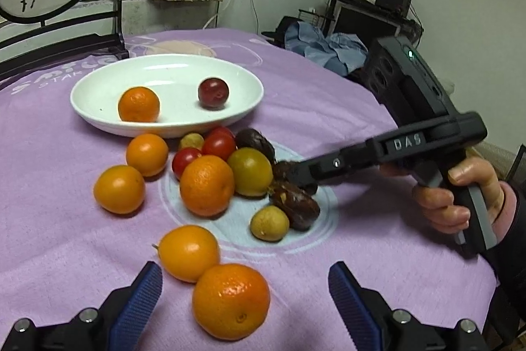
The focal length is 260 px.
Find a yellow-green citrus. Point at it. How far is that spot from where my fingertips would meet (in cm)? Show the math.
Where the fingertips would meet: at (243, 261), depth ≈ 13.1 cm
Yellow-green citrus: at (251, 171), depth ≈ 20.2 cm
Ahead = object depth - fingertip depth = 20.2 - 13.1 = 7.1 cm
Right of the fingertips ≈ 0.6 cm
Down from the fingertips ≈ -5.3 cm
Total distance = √(ahead² + right² + down²) = √(7.1² + 0.6² + (-5.3)²) = 8.9 cm
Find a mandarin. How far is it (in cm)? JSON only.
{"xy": [138, 104], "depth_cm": 22.6}
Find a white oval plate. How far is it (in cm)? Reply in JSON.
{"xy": [168, 72], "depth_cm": 37.9}
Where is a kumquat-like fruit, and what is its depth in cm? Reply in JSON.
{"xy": [189, 251], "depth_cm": 14.1}
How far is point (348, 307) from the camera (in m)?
0.090
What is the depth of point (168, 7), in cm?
93.1
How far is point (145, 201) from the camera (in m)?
0.196
